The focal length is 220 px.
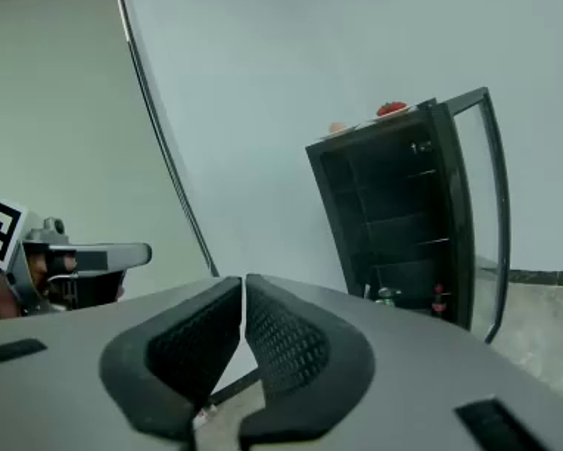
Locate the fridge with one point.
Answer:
[404, 211]

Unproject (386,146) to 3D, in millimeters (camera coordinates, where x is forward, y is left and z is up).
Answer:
(610, -318, 218)

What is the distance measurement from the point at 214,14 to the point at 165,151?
2.561 ft

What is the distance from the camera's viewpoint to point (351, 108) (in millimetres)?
1214

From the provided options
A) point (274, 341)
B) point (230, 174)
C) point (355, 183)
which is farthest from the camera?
point (230, 174)

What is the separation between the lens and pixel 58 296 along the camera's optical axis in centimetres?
16.2

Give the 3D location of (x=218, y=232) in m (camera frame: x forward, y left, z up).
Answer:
(0.928, 0.261, -0.034)

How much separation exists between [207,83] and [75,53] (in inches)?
30.51

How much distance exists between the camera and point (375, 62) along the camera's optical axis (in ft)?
3.166

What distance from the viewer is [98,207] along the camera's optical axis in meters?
0.857

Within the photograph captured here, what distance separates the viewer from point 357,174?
721mm

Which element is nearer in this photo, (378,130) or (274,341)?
(274,341)

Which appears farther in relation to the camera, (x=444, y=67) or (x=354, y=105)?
(x=354, y=105)

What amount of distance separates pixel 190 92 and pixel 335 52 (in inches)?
35.86

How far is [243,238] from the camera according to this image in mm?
996

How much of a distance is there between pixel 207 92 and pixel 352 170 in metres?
0.700

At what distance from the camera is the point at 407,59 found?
0.853 metres

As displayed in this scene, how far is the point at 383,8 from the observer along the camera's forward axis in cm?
75.2
